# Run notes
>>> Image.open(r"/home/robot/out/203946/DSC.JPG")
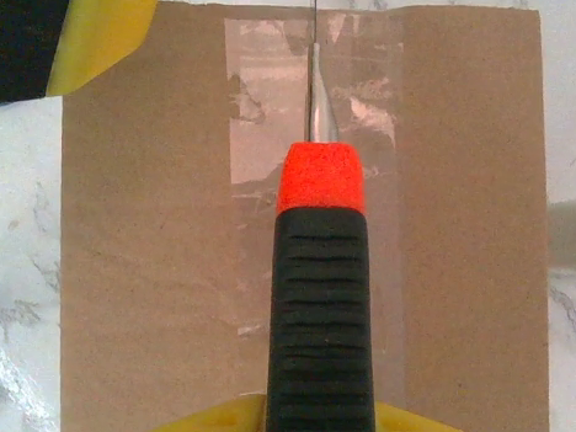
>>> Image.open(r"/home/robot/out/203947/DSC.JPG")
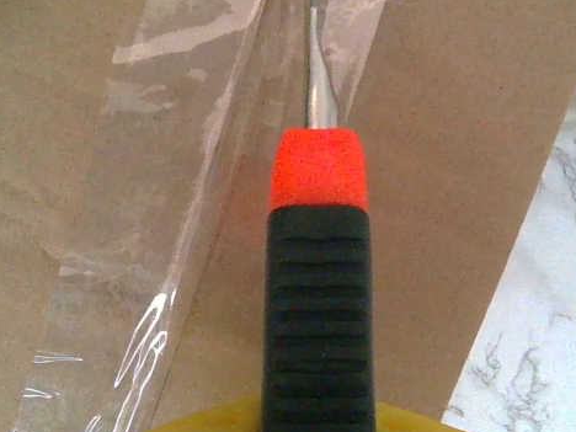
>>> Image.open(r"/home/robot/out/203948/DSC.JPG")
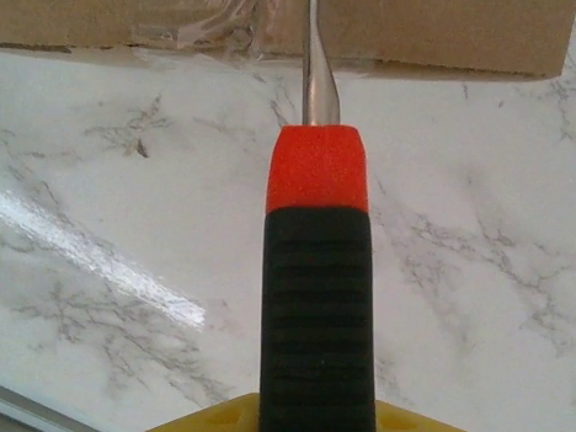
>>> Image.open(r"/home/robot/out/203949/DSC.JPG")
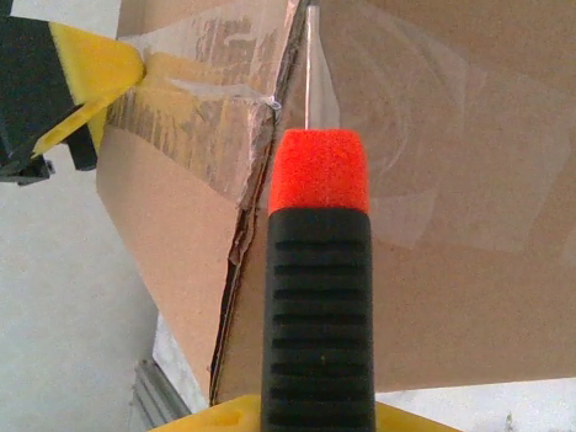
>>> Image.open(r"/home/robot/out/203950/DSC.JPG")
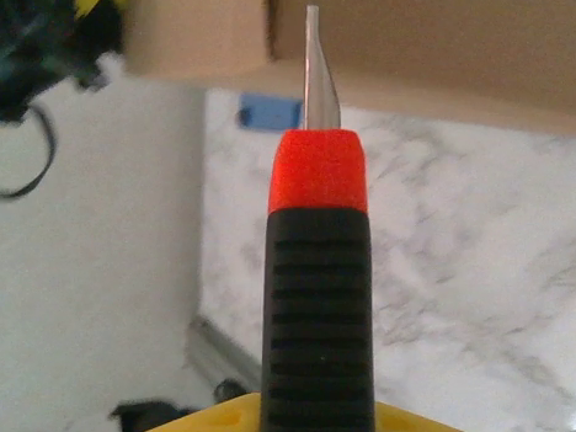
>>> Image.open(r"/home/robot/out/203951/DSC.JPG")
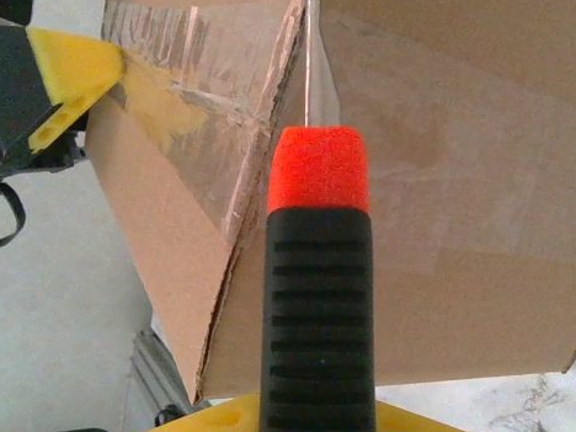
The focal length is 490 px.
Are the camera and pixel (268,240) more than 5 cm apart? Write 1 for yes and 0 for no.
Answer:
1
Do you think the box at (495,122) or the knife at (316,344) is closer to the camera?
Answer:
knife
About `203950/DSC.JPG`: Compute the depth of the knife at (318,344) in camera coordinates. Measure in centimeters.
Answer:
5.8
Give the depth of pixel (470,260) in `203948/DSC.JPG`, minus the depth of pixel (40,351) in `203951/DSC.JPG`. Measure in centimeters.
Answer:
-41.2
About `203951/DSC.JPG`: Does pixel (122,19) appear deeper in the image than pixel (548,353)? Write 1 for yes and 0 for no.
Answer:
1
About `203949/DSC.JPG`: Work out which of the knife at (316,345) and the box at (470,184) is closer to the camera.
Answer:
knife
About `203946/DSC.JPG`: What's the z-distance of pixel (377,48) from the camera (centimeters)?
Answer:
13.5
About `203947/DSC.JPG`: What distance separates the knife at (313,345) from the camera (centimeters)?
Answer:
6.0
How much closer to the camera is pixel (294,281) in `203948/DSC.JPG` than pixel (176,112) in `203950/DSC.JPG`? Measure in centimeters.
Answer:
70.7
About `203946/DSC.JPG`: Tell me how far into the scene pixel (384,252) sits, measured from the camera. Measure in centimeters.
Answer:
13.1
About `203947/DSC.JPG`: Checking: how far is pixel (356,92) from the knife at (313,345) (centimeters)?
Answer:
5.2
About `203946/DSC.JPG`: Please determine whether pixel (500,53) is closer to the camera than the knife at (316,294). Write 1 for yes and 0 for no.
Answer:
0
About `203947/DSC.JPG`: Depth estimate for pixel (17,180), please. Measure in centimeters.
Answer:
9.0
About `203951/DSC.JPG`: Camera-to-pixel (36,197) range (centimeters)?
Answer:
68.2
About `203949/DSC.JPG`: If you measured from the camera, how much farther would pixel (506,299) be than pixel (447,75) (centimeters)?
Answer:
3.3
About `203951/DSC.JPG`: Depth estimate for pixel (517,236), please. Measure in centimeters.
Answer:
15.3
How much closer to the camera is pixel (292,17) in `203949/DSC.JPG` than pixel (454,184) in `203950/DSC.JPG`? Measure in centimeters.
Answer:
17.9
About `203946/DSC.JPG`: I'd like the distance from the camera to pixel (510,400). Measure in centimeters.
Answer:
13.1
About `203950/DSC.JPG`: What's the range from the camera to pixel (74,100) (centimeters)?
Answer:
70.5
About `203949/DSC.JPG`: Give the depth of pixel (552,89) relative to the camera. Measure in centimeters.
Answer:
12.2
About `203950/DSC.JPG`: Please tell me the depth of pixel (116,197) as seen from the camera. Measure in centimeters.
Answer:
73.5
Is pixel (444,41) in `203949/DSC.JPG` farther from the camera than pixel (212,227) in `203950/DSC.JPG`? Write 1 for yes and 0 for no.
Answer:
0
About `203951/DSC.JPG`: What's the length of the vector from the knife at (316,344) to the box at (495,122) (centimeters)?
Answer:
9.9
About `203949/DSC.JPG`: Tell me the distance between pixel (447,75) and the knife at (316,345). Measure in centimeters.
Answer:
7.4
